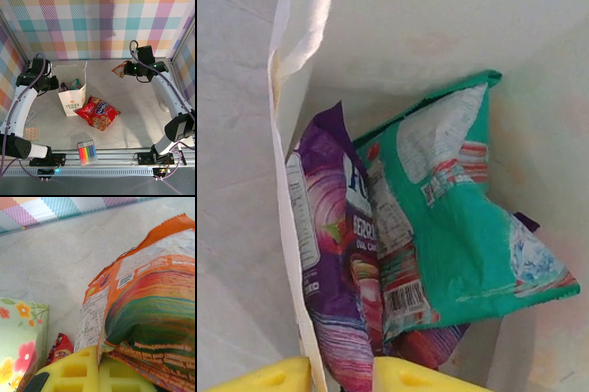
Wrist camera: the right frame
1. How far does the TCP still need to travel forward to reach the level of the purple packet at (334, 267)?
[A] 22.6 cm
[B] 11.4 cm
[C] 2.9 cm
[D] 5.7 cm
B
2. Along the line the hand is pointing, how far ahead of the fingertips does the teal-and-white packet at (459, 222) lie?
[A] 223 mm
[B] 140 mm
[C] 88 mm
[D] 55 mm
B
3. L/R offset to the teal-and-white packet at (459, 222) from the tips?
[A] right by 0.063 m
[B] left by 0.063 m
A
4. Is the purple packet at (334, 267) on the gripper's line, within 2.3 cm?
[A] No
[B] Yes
A
